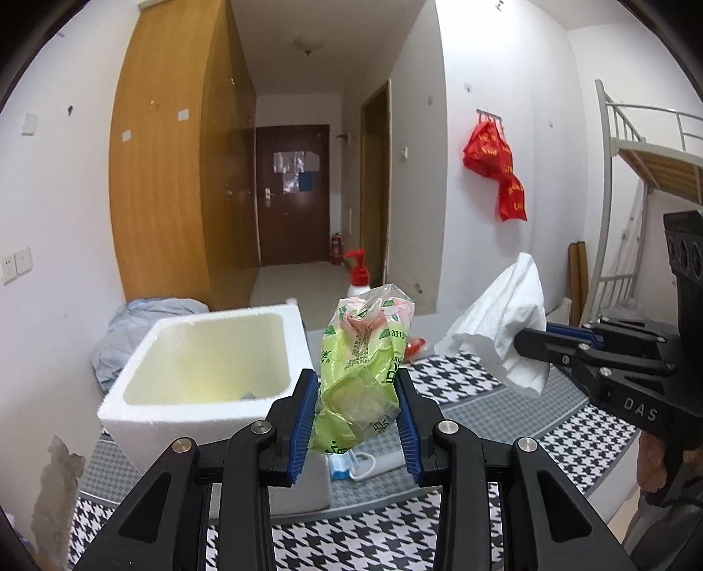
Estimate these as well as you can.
How far do you reckon the surface at (565, 171) is from the surface at (417, 185), in metres? Leave out the unit.
Answer:
1.3
How far do you reckon the surface at (459, 152) is from the surface at (569, 219), in metres? Leave out the unit.
Answer:
1.3
How far do you reckon the surface at (428, 509) is from the surface at (151, 161), in metres? Leave out the unit.
Answer:
1.6
Is the surface at (569, 219) in excess of 0.88 m from the lens?
Answer:
Yes.
What's the range from the camera to the surface at (565, 171), in metres? Leave out the unit.
Answer:
1.4
Depth estimate for the surface at (417, 185), please. Report lengths in metres. Leave out the unit.
Answer:
1.6
is the surface at (151, 161) nearer to camera compared to the surface at (428, 509)
Answer:
No.
